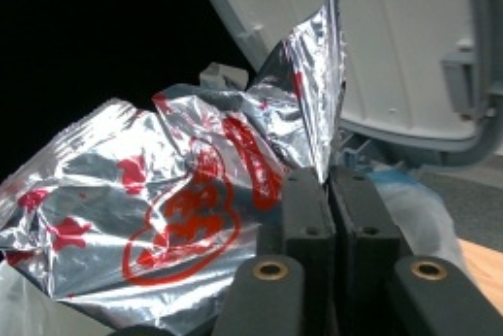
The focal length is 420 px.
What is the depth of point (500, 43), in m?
0.135
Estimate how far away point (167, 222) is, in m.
0.122
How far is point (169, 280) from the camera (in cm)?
10.9
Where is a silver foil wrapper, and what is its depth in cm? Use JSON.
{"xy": [123, 220], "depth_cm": 12.3}
